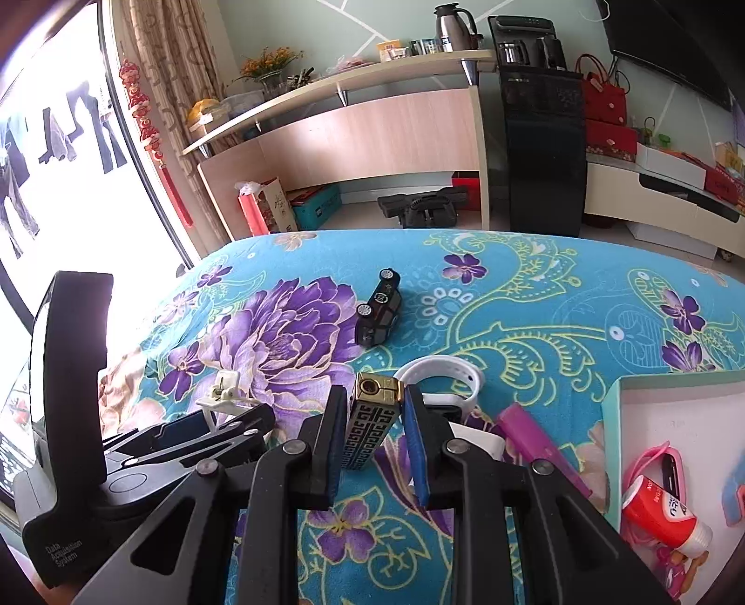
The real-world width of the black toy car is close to 2.7 centimetres.
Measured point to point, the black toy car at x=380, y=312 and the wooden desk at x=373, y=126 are 127.6 centimetres apart.
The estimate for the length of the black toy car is 7.1 centimetres.
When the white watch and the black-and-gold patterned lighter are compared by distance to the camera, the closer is the black-and-gold patterned lighter.
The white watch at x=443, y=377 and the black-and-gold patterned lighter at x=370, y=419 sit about 9.4 centimetres from each other.
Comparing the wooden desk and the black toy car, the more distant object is the wooden desk.
